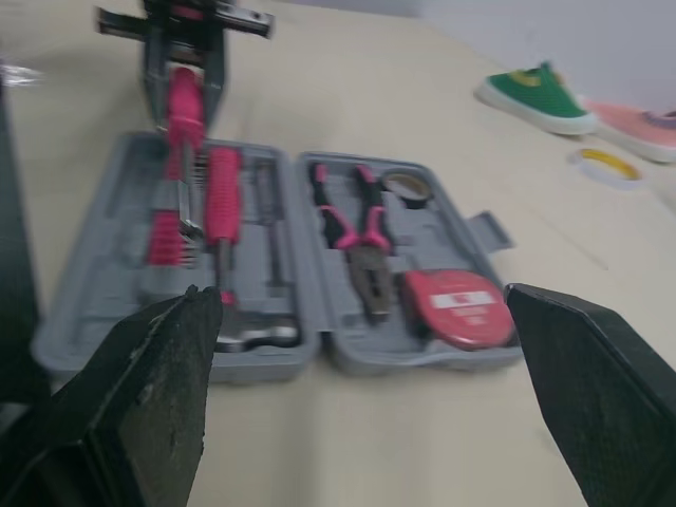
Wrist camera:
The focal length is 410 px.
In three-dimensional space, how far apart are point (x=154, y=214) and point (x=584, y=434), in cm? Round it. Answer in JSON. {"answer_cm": 25}
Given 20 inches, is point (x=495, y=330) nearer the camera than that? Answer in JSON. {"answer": true}
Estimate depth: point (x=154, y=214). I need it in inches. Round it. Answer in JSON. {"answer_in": 10}
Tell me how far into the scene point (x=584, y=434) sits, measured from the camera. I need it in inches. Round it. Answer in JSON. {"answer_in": 3}
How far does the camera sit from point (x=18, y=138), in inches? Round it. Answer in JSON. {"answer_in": 12}
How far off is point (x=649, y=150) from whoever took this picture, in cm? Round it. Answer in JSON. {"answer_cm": 61}
